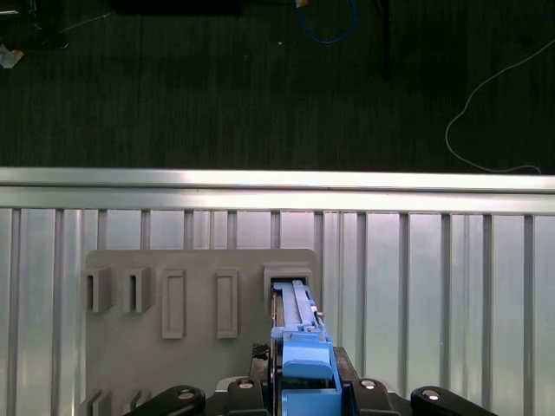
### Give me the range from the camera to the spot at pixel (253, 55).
1139 mm.

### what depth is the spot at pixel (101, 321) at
305 mm.

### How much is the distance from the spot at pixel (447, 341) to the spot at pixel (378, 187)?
158 mm.

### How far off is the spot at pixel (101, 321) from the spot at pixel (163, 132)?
922 mm.

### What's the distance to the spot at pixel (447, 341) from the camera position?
318 mm.

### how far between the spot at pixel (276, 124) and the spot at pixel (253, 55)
245 mm.

